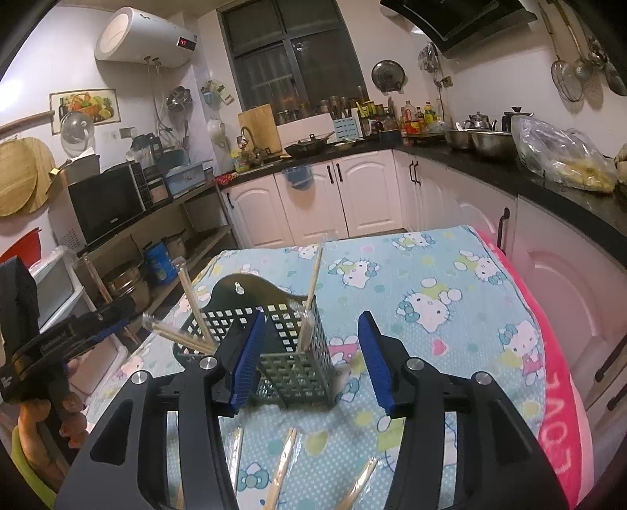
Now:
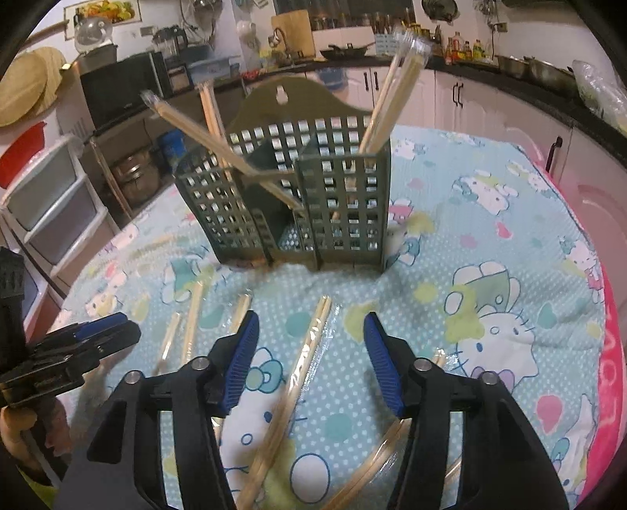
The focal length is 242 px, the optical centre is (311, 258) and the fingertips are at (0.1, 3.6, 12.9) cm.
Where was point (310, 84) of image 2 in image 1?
[258, 279]
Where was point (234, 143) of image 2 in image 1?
[212, 318]
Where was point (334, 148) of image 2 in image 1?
[285, 323]
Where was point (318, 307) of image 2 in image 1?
[288, 435]
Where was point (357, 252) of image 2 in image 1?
[311, 397]
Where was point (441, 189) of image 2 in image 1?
[386, 317]
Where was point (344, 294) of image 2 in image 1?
[305, 425]
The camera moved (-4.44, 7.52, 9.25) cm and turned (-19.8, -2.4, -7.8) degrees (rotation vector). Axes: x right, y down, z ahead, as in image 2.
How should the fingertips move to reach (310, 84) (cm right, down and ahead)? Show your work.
In image 1: (258, 279)
Lens distortion: too large to triangulate
Depth by eye: about 16.8 cm
Right of the camera: about 0.0 cm
Down from the camera: about -14.9 cm
Offset = (right, down, depth) - fingertips = (0.0, -14.9, 16.8) - (0.1, 3.6, 12.9) = (-0.1, -18.5, 3.9) cm
Is that point where the fingertips would close? no
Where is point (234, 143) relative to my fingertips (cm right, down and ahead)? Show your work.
In image 1: (212, 318)
Lens distortion: too large to triangulate
Depth by eye: about 22.1 cm
Right of the camera: about -8.0 cm
Down from the camera: about -11.9 cm
Offset = (right, down, depth) - fingertips = (-8.0, -11.9, 22.1) - (0.1, 3.6, 12.9) = (-8.1, -15.5, 9.2) cm
Is that point where the fingertips would close? no
